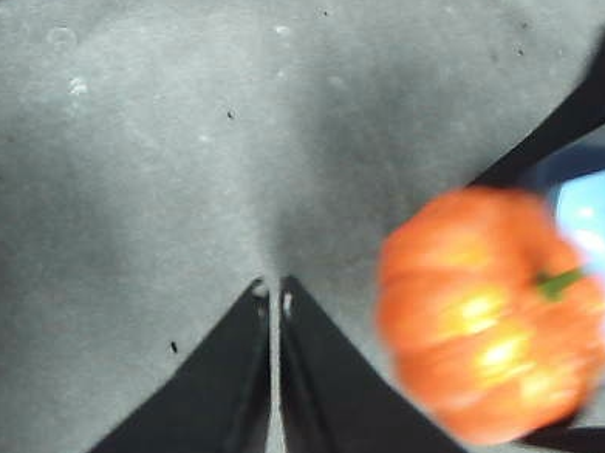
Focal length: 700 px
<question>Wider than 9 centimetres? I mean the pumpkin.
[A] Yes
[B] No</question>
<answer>B</answer>
